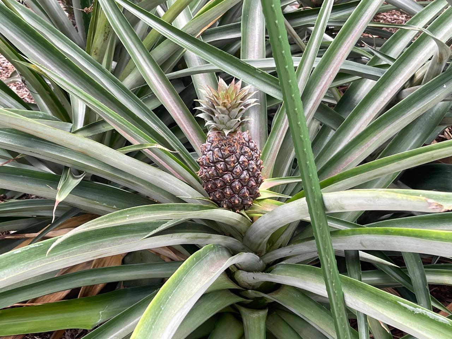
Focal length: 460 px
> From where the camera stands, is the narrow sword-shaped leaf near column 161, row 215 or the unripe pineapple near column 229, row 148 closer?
In the comparison between the narrow sword-shaped leaf near column 161, row 215 and the unripe pineapple near column 229, row 148, the closer to the camera is the narrow sword-shaped leaf.
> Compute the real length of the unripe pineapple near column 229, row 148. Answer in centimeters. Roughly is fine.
From one end to the other, the unripe pineapple near column 229, row 148 is roughly 21 centimeters.
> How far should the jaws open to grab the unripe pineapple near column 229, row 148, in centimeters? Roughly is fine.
A grasp on the unripe pineapple near column 229, row 148 requires a jaw opening of about 9 centimeters.
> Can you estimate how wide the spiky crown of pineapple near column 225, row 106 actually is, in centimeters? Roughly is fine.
A gripper closing on the spiky crown of pineapple near column 225, row 106 needs an opening of about 9 centimeters.
